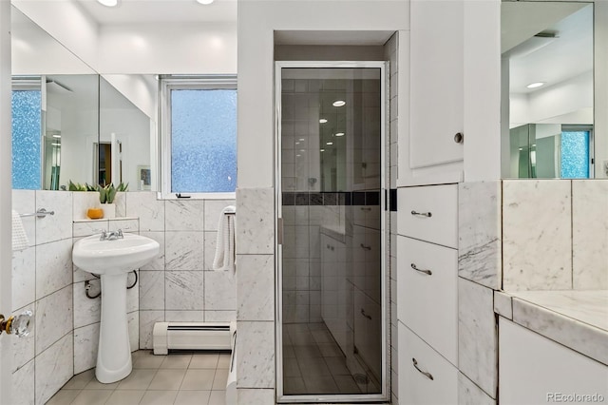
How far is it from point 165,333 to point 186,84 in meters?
2.03

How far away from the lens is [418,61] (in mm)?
1671

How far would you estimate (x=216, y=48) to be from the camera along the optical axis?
2.93 meters

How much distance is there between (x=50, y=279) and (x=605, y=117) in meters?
2.74

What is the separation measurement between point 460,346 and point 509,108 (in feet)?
2.66

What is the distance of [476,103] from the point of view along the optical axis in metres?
1.17

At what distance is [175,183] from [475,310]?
2532 mm

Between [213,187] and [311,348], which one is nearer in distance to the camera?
[311,348]

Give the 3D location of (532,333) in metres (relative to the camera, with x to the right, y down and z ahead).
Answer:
(0.58, 0.33, 0.89)

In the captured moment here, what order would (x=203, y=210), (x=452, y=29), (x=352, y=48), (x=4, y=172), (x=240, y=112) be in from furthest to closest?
(x=203, y=210)
(x=352, y=48)
(x=240, y=112)
(x=452, y=29)
(x=4, y=172)

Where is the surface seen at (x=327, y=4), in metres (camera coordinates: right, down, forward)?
(0.12, -0.99, 1.77)

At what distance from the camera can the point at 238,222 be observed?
1.75 meters

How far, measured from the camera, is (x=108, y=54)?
2873 mm

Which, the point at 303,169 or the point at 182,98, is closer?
the point at 303,169

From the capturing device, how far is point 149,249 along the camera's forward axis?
244 centimetres

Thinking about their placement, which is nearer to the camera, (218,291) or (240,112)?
(240,112)

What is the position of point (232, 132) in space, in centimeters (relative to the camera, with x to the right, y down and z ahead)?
(-61, -60, 302)

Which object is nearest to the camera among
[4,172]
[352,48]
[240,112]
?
[4,172]

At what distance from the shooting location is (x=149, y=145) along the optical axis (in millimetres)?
2916

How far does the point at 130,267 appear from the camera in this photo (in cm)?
236

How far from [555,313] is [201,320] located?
101 inches

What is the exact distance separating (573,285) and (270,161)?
1.27 m

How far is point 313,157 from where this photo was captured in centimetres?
195
